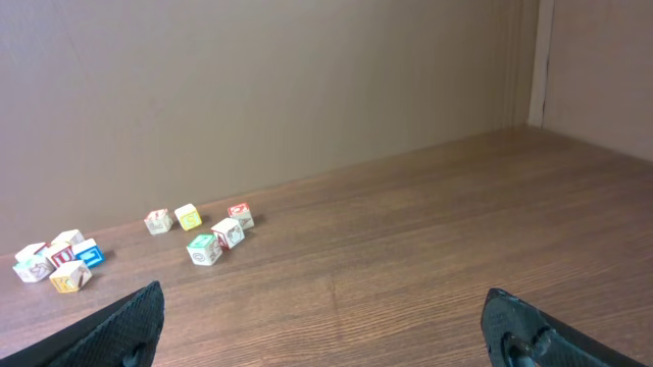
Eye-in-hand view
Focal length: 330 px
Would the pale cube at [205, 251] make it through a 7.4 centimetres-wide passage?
yep
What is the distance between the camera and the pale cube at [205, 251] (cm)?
43.4 centimetres
